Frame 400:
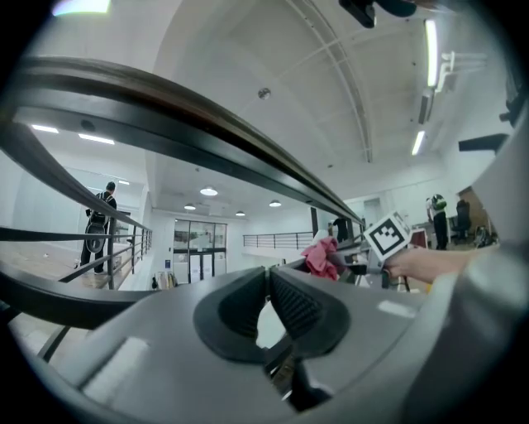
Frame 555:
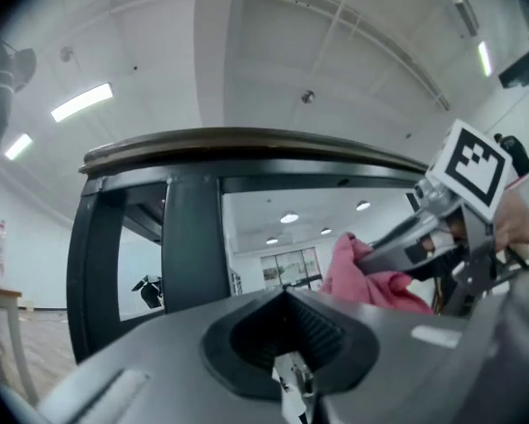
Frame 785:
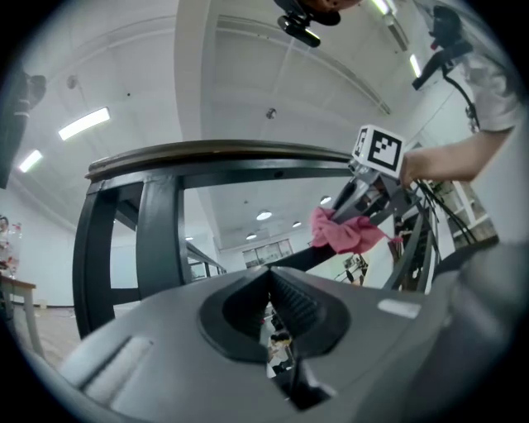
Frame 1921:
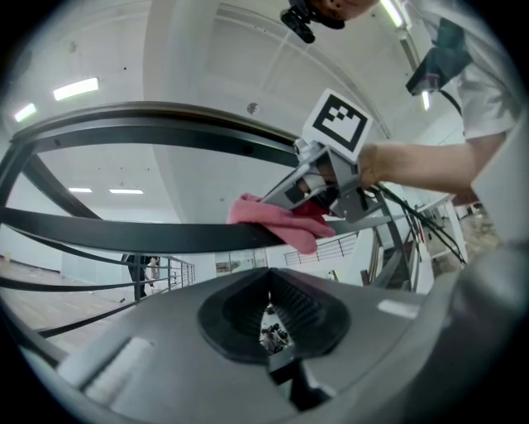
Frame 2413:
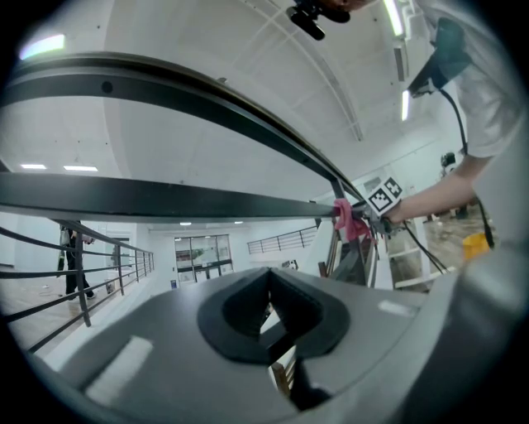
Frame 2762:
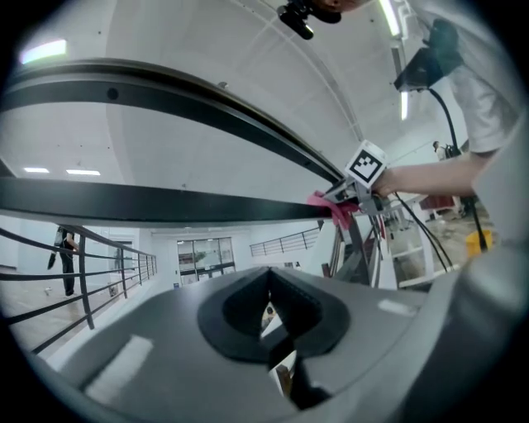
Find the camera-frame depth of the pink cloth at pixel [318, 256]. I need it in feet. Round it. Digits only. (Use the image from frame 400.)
1
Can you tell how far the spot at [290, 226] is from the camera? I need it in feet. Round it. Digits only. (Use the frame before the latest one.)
19
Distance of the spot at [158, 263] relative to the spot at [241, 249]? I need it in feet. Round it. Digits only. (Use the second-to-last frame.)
15
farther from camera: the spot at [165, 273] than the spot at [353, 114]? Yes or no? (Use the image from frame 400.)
Yes.
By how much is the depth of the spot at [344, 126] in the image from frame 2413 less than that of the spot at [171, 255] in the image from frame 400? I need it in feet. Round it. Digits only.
7
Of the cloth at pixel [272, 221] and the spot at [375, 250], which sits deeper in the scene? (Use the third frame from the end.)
spot at [375, 250]
